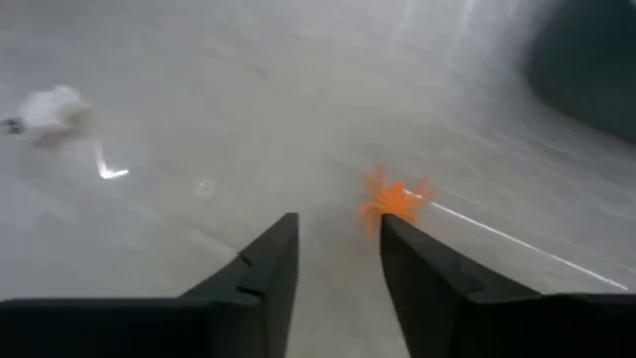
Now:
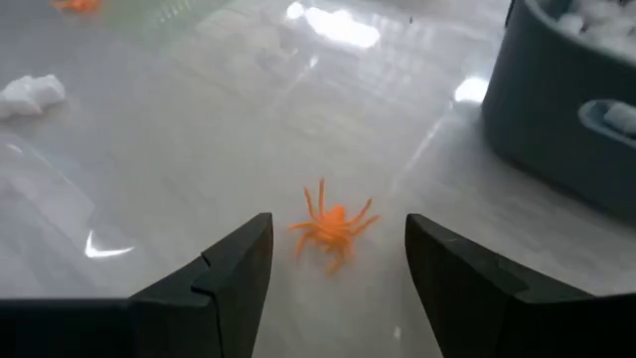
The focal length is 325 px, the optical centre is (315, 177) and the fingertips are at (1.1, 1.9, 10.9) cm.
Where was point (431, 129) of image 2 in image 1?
[470, 76]
